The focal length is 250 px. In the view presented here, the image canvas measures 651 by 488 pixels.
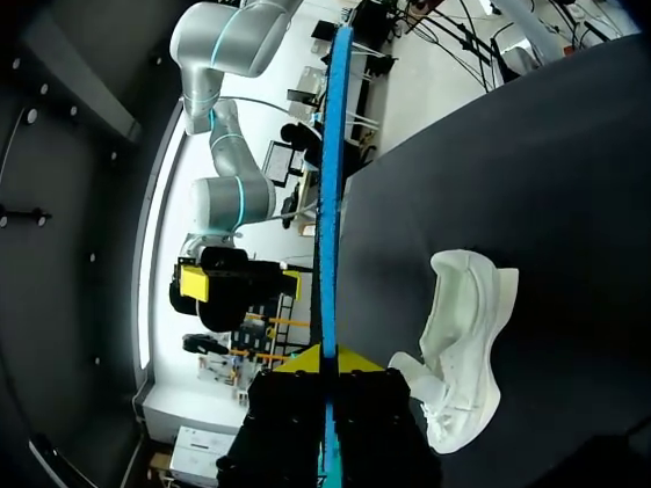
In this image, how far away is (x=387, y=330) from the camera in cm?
52.8

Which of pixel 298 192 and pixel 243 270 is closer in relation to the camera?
pixel 243 270

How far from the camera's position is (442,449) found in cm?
21.7

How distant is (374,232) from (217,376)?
137.82 inches

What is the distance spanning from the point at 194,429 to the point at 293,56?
5.775m

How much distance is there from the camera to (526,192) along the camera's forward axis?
24.9 centimetres

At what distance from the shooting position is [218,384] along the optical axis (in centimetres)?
299.8

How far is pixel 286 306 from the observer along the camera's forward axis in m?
3.262

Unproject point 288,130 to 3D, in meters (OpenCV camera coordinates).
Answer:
(-0.344, -1.048, 2.073)

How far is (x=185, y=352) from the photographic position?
113.81 inches

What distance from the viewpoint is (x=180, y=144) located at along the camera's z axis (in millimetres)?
2747

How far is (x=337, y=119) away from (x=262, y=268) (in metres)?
0.252

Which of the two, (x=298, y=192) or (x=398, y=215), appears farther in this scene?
(x=298, y=192)

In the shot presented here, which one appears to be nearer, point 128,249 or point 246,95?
point 128,249

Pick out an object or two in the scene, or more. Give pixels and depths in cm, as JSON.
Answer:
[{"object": "insole", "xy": [330, 202], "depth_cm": 7.3}, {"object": "shoe", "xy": [467, 346], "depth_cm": 22.0}]

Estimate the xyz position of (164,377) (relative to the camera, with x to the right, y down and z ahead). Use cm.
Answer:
(-251.0, 202.5, 276.3)

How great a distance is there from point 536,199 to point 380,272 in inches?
17.27

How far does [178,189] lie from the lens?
2852mm
